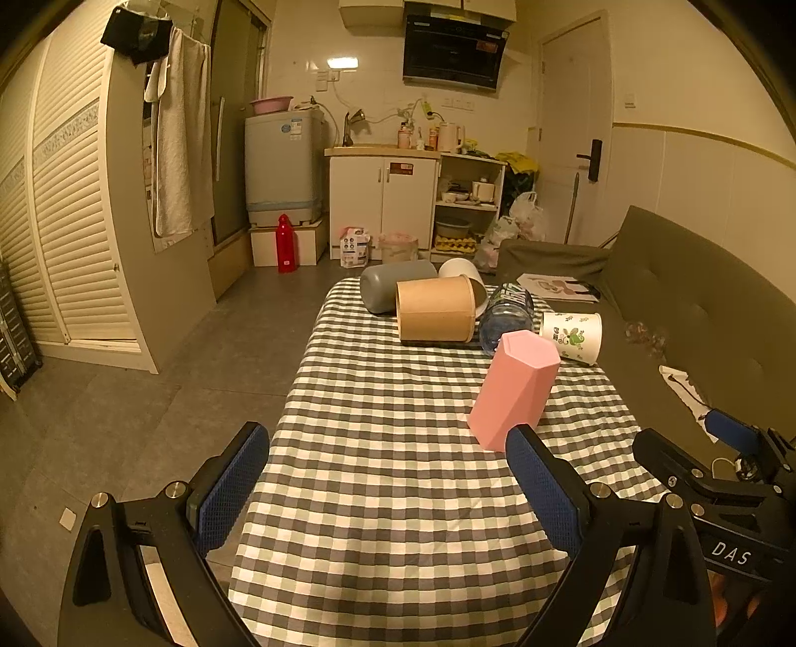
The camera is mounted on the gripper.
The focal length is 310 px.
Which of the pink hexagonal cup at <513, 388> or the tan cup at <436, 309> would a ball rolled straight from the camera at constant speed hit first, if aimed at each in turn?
The pink hexagonal cup

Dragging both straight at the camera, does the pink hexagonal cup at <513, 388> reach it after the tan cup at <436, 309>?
No

